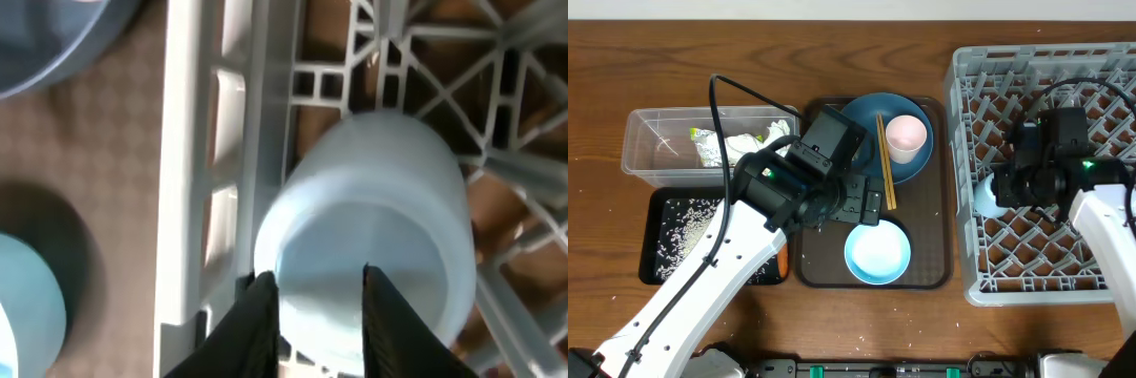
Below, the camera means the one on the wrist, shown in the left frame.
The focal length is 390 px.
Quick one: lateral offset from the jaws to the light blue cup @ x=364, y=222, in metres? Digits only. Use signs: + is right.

0.013

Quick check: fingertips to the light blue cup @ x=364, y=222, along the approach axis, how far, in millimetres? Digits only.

7

